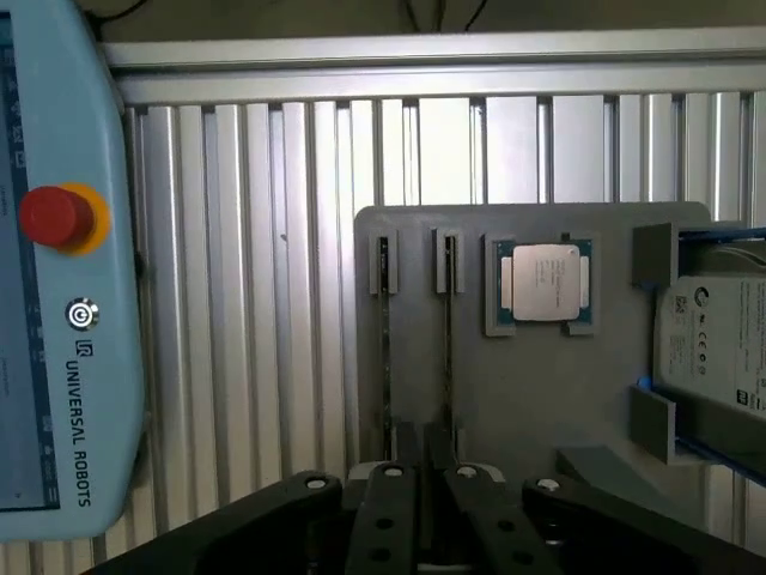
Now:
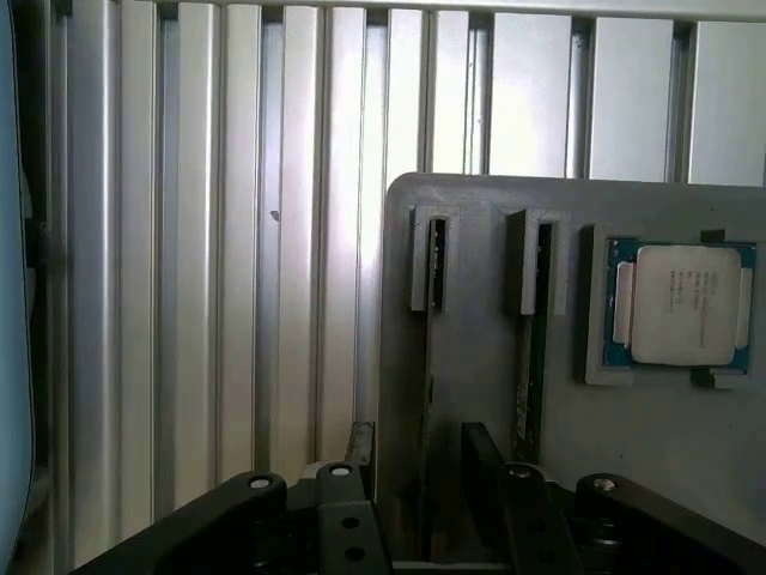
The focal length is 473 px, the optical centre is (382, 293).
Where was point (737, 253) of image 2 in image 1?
[577, 247]
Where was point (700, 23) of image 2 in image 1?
[554, 97]
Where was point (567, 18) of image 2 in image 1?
[466, 99]
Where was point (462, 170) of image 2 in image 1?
[403, 202]
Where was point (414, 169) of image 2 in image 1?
[371, 202]
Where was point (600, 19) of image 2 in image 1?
[488, 98]
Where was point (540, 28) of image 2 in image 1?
[449, 106]
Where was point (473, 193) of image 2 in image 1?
[409, 217]
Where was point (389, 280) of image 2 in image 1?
[359, 276]
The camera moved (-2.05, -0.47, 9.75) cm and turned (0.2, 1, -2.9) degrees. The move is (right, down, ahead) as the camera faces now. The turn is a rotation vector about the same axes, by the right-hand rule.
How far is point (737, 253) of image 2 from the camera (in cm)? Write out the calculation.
In image 1: (577, 247)
Lens distortion: small
Without the rotation = (577, 247) rotated by (-0.2, -1, 2.9) degrees = (569, 259)
Shift in x = 569 - 737 = -168 px
Pixels from centre = 569 - 382 = 187 px
Depth = (focal length * move right - pixels from centre * move ahead) / shift = (473 * (-2.05) - 187 * 9.75) / (-168) = (-969.65 - 1823.25) / (-168) = -2792.9 / (-168) = 16.6 cm
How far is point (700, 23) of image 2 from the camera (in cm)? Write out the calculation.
In image 1: (554, 97)
Lens distortion: small
Without the rotation = (554, 97) rotated by (-0.2, -1, 2.9) degrees = (554, 109)
Shift in x = 554 - 700 = -146 px
Pixels from centre = 554 - 382 = 172 px
Depth = (focal length * move right - pixels from centre * move ahead) / shift = (473 * (-2.05) - 172 * 9.75) / (-146) = (-969.65 - 1677) / (-146) = -2646.65 / (-146) = 18.1 cm
